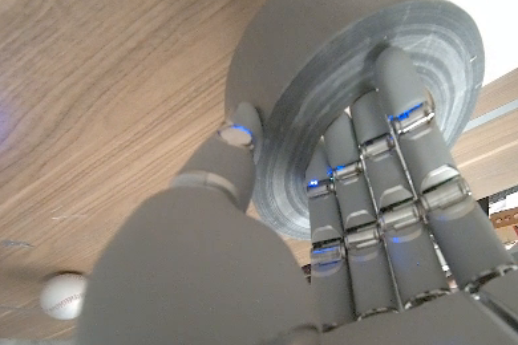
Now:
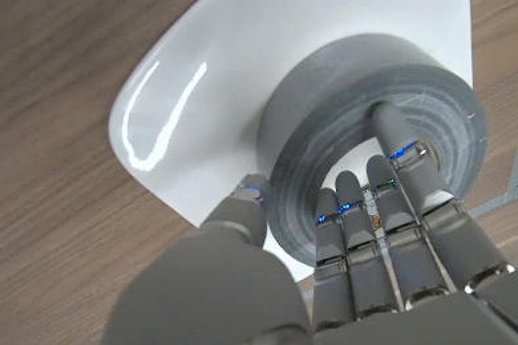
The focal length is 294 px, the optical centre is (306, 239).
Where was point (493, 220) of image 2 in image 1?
out of view
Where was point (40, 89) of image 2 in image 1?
out of view
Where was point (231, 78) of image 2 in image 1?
out of view
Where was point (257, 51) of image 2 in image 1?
out of view
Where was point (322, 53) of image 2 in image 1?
out of view
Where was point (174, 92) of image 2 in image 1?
out of view
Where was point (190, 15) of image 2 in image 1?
out of view
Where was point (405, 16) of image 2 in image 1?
out of view
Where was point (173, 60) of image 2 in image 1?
out of view
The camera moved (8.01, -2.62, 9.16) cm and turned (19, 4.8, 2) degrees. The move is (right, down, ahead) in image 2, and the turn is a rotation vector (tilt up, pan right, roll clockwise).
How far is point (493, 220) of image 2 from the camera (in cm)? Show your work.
In image 1: out of view, so can't triangulate
Estimated depth ≈ 31.9 cm
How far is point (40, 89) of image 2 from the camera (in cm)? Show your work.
In image 1: out of view, so can't triangulate
Estimated depth ≈ 14.2 cm
